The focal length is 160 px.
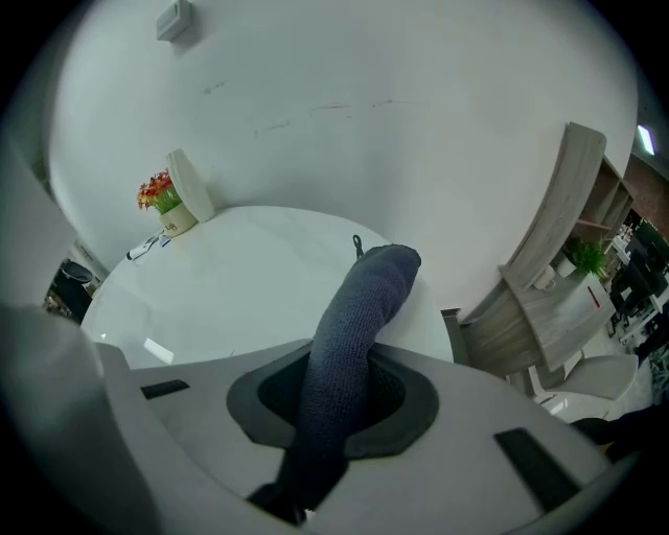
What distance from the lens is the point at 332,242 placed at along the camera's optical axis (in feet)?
0.724

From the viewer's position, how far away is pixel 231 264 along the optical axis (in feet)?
0.710

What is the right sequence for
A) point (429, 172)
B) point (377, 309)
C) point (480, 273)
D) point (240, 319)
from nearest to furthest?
point (377, 309)
point (240, 319)
point (429, 172)
point (480, 273)

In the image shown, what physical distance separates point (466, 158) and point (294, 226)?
41.4 cm

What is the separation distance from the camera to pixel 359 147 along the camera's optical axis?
0.289 meters

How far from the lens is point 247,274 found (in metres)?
0.197

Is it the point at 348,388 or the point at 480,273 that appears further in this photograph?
the point at 480,273

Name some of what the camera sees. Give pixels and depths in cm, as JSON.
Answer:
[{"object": "white oval tabletop", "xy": [241, 282], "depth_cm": 18.7}, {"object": "dark blue cloth", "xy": [367, 302], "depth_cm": 9.1}]

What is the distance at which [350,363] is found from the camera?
7.4 centimetres

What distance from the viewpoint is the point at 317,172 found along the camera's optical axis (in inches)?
13.17

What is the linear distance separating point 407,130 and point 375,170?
0.110 metres

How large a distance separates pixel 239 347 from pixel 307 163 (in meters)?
0.364

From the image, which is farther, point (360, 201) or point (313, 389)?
point (360, 201)

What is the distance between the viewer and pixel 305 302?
0.157 meters

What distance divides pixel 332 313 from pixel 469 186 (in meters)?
0.460

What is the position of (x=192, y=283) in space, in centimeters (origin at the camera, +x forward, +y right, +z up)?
(19.9, -22.7, -3.1)

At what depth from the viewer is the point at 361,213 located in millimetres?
398

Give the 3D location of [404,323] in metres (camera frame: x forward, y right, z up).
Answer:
(0.129, 0.059, -0.052)
